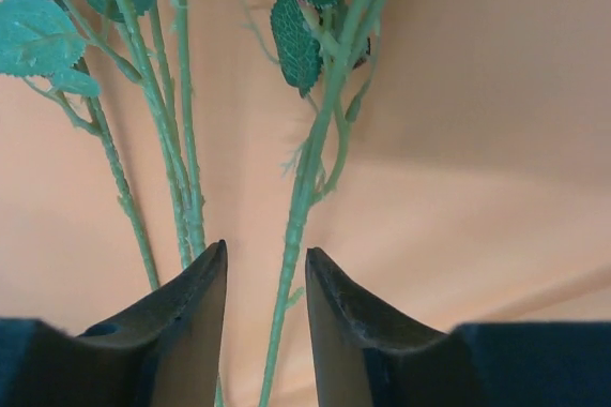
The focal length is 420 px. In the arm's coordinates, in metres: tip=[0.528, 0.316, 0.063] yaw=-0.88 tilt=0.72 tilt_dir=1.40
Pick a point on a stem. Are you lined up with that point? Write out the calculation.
Stem: at (307, 169)
Where the gripper would land, going straight down: (304, 223)
Offset right in the picture ≈ 0.003 m
Offset up in the picture ≈ 0.025 m
Picture right, in the arm's axes = (cos(yaw), sin(yaw)) = (cos(-0.88), sin(-0.88)) = (0.637, -0.771)
Picture up, in the arm's axes = (-sin(yaw), cos(yaw)) = (0.771, 0.637)
Move = offset right × picture right + offset up × picture up = 0.003 × (0.637, -0.771) + 0.025 × (0.771, 0.637) = (0.021, 0.014) m
Target = tip + move = (0.528, 0.316) + (0.021, 0.014) = (0.549, 0.330) m
Distance to move = √(0.021² + 0.014²) = 0.025 m
Lined up (within 0.02 m)? 0.025 ≥ 0.02, so no
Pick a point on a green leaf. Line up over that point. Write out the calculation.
Green leaf: at (27, 38)
Where the gripper would land, going straight down: (304, 223)
Offset right in the picture ≈ -0.087 m
Offset up in the picture ≈ 0.072 m
Picture right, in the arm's axes = (cos(yaw), sin(yaw)) = (cos(-0.88), sin(-0.88)) = (0.637, -0.771)
Picture up, in the arm's axes = (-sin(yaw), cos(yaw)) = (0.771, 0.637)
Move = offset right × picture right + offset up × picture up = -0.087 × (0.637, -0.771) + 0.072 × (0.771, 0.637) = (0.000, 0.113) m
Target = tip + move = (0.528, 0.316) + (0.000, 0.113) = (0.528, 0.429) m
Distance to move = √(0.000² + 0.113²) = 0.113 m
Lined up before moving (within 0.02 m)? 0.113 ≥ 0.02, so no
